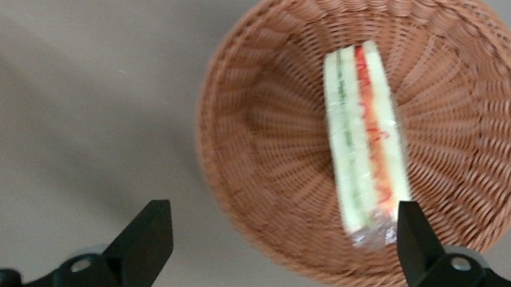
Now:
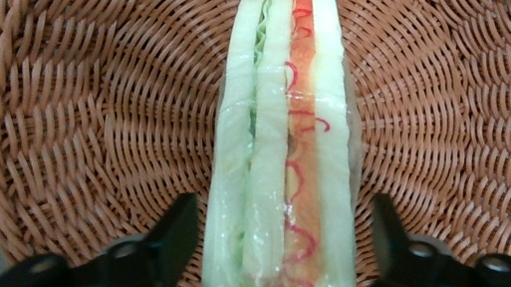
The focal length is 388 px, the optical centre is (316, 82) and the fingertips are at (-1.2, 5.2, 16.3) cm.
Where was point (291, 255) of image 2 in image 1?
[380, 200]
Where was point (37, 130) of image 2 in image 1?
[225, 154]
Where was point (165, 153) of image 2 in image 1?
[292, 154]
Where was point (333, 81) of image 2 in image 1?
[386, 109]
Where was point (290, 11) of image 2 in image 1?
[354, 68]
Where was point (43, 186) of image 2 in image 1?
[235, 183]
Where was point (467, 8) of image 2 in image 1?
[463, 39]
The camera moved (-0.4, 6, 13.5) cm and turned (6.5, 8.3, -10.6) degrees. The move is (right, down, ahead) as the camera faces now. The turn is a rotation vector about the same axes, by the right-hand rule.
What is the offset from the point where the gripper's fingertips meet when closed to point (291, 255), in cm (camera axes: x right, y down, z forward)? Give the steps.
Match in image 1: (380, 200)
Lens distortion: small
Corrected for the turn = (380, 200) rotated by (-6.5, -8.3, 10.6) degrees = (297, 253)
Shift in x = 297 - 291 = 6 px, too small to triangulate
Depth by eye ≈ 11.8 cm
Right of the camera = (x - centre x) * depth / focal length = (291 - 316) * 11.8 / 388 = -0.8 cm
Down from the camera = (y - centre y) * depth / focal length = (255 - 82) * 11.8 / 388 = 5.3 cm
Offset = (right, down, depth) - fingertips = (-0.8, 5.3, 11.8) - (-1.2, 5.2, 16.3) = (0.4, 0.1, -4.5) cm
Between the fingers? maybe
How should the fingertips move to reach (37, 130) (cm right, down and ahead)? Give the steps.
Match in image 1: (225, 154)
Lens distortion: small
Corrected for the turn = (225, 154) rotated by (-6.5, -8.3, 10.6) degrees = (143, 180)
Shift in x = 143 - 37 = 106 px
Pixels from centre = 143 - 316 = -173 px
Depth = (focal length * move right - pixels from centre * move ahead) / shift = (388 * (-0.4) - (-173) * 13.5) / 106 = (-155.2 - (-2335.5)) / 106 = 2180.3 / 106 = 20.6 cm
Right of the camera ≈ -15.0 cm
Down from the camera ≈ 2.5 cm
Offset = (right, down, depth) - fingertips = (-15.0, 2.5, 20.6) - (-1.2, 5.2, 16.3) = (-13.8, -2.7, 4.3) cm
Between the fingers? no
